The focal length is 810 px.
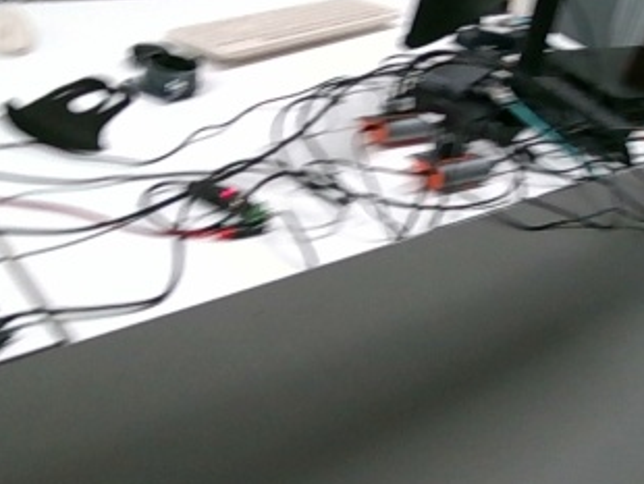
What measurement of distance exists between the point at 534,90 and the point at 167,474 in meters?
0.752

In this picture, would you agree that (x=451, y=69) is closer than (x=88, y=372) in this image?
No

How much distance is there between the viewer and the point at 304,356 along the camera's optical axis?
686 millimetres

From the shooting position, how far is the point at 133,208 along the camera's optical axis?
829mm

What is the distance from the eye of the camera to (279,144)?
3.246ft

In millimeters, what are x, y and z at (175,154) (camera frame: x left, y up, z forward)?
(164, 98, 928)

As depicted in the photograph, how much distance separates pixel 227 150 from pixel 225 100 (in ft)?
0.433

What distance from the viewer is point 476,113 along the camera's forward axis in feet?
3.484

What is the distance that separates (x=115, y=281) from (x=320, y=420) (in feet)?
0.772

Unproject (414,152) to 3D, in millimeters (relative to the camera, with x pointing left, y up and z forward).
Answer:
(-120, 114, 1031)

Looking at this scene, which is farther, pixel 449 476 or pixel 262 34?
pixel 262 34

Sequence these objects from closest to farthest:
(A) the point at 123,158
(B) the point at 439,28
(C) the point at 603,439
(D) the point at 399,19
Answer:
(C) the point at 603,439
(A) the point at 123,158
(B) the point at 439,28
(D) the point at 399,19

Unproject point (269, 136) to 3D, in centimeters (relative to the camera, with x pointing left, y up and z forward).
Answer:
(6.4, 13.1, 100.6)

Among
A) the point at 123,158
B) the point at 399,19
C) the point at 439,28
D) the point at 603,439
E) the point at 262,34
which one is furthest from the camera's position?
the point at 399,19

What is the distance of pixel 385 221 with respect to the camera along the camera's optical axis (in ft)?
2.929

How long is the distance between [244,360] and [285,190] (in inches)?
11.25

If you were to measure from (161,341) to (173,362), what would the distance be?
0.087 feet

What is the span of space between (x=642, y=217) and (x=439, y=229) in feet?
0.988

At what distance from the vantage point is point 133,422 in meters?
0.599

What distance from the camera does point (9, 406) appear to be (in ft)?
1.946

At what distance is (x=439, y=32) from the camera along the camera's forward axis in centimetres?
98.2

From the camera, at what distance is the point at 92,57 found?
43.09 inches

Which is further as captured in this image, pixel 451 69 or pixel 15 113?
pixel 451 69
